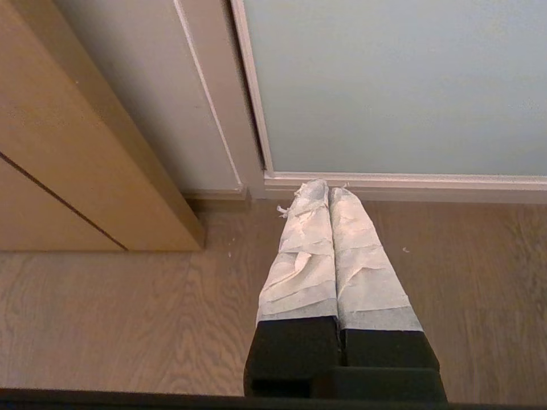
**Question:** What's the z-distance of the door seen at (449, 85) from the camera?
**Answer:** 51.0cm

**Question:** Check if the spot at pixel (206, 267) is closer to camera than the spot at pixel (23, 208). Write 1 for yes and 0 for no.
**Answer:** 0

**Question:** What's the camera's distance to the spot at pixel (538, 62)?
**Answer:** 46.2cm

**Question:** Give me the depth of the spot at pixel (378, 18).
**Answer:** 42.5cm

